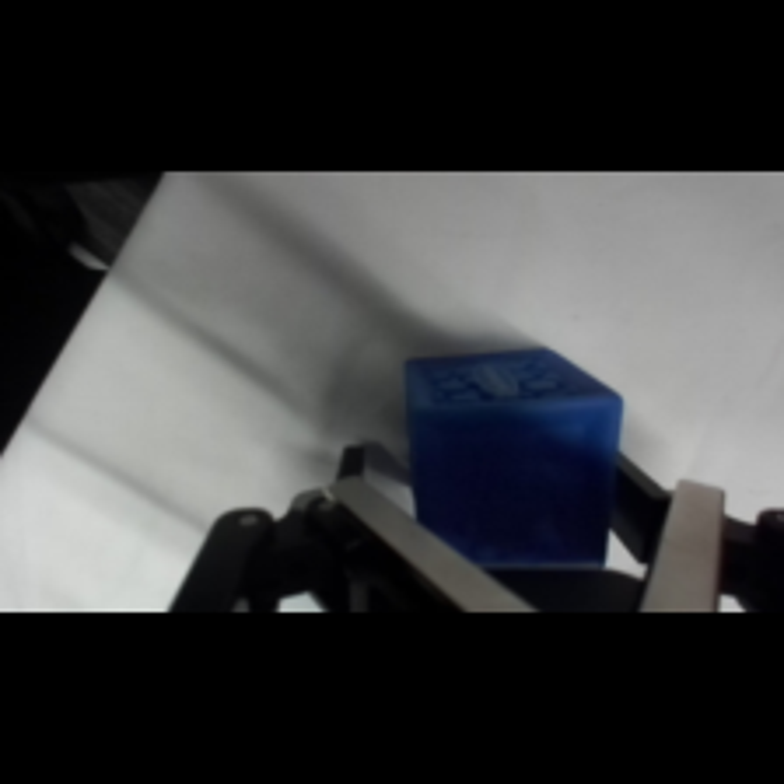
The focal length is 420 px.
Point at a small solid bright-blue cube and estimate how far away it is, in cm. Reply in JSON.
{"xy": [516, 456], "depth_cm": 11.4}
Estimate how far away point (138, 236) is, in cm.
14.3
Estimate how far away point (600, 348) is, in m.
0.15
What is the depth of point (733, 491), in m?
0.17
